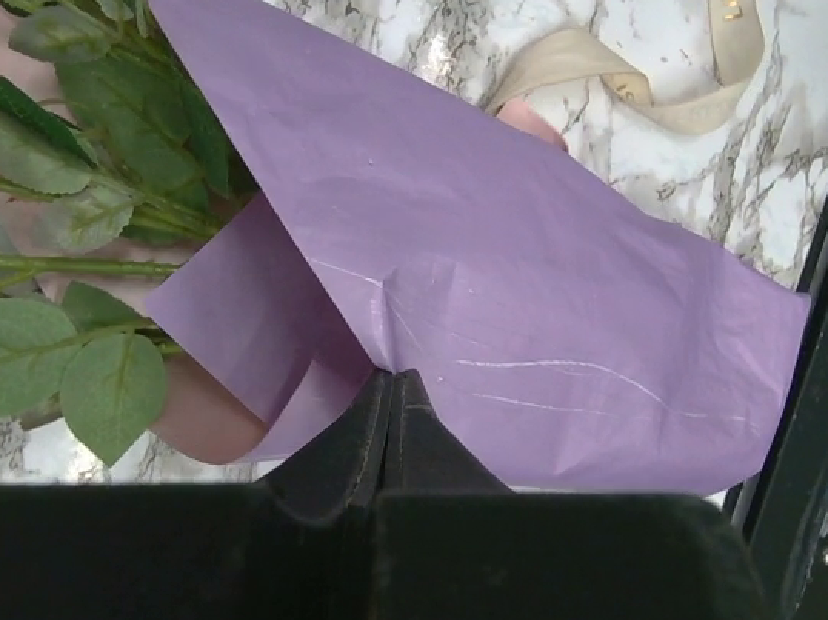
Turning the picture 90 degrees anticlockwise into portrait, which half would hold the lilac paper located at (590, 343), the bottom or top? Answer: top
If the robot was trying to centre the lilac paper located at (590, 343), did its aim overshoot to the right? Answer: no
